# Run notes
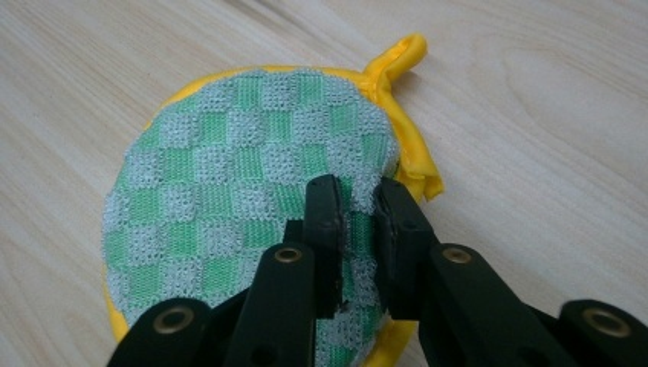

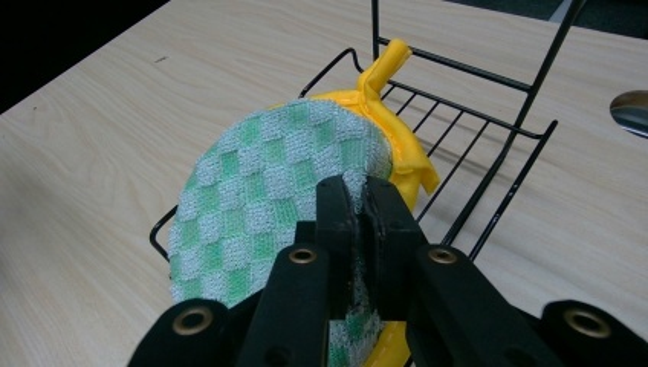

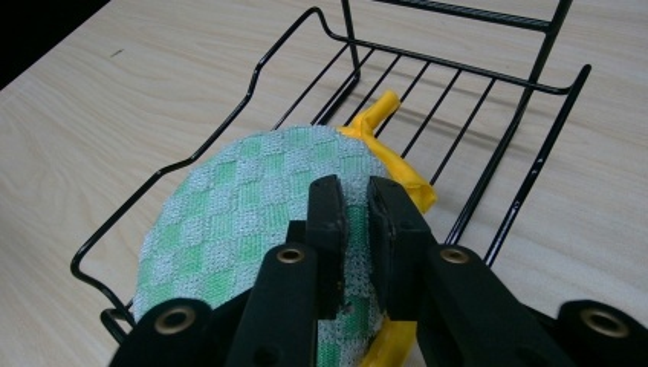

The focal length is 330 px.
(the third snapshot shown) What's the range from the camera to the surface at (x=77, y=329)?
~0.191 m.
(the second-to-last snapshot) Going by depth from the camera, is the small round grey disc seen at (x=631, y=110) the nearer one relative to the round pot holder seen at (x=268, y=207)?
No.
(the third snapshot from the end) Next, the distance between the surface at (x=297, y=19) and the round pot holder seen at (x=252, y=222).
~0.100 m.
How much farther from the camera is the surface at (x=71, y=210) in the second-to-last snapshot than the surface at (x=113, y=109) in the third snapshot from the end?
0.125 m.
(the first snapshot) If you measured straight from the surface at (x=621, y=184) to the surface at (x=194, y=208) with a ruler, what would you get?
~0.150 m.
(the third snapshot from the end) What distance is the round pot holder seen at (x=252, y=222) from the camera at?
~0.103 m.
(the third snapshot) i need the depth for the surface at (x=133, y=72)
~0.316 m.
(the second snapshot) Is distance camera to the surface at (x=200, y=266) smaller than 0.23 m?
Yes.
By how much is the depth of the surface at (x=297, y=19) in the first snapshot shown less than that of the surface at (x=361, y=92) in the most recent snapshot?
0.079 m.
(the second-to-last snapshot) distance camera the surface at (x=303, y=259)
~0.072 m.
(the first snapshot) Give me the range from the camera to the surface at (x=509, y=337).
~0.049 m.
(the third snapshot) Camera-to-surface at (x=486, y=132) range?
~0.190 m.
